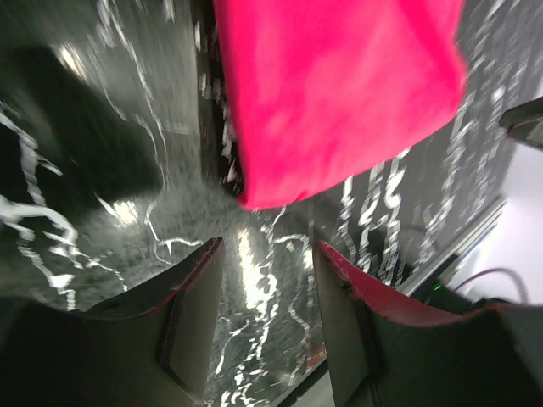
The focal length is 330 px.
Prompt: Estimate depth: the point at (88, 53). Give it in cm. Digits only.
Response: 12.1

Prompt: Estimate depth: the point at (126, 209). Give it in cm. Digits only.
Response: 15.5

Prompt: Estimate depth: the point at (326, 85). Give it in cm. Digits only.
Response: 17.9

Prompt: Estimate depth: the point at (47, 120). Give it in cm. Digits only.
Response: 12.1

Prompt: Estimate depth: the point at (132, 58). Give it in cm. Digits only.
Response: 13.1

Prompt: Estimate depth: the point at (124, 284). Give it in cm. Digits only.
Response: 17.1

